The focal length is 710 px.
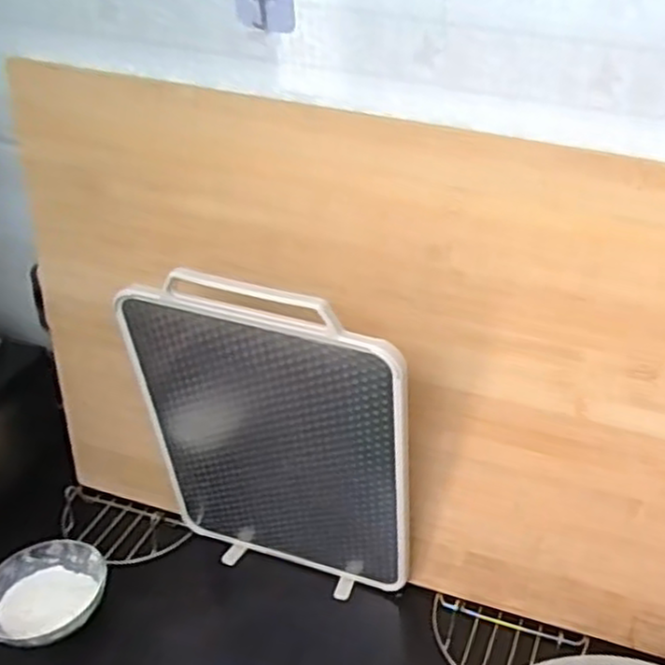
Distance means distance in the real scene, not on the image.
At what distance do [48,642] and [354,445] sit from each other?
0.369 meters

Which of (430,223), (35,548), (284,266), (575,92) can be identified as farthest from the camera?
(35,548)

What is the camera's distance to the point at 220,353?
2.278 feet

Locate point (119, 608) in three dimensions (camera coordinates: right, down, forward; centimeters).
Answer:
(-22.8, 30.9, 83.1)

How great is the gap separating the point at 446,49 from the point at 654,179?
0.647 ft

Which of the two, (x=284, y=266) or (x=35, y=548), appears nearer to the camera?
(x=284, y=266)

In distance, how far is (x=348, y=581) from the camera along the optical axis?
0.824 m

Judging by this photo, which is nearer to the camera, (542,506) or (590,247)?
(590,247)

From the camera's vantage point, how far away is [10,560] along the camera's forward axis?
840 mm

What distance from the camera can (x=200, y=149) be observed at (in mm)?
702

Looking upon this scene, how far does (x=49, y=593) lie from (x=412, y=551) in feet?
1.294

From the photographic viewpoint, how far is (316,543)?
2.758 feet

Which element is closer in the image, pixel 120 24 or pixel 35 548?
pixel 120 24

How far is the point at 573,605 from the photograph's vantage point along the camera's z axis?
2.363 ft

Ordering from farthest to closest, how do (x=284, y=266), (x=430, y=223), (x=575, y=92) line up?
(x=284, y=266) > (x=430, y=223) > (x=575, y=92)

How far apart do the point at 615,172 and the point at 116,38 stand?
48.1 centimetres

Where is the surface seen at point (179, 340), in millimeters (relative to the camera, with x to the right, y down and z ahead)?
(-137, 10, 711)

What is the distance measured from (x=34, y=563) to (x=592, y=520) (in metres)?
0.608

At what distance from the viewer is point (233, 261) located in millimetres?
749

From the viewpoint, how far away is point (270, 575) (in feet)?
2.761

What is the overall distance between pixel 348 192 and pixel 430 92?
11.3cm

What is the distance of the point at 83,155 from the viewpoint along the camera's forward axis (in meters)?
0.748

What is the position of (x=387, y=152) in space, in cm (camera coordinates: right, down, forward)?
(5.1, -15.5, 62.5)
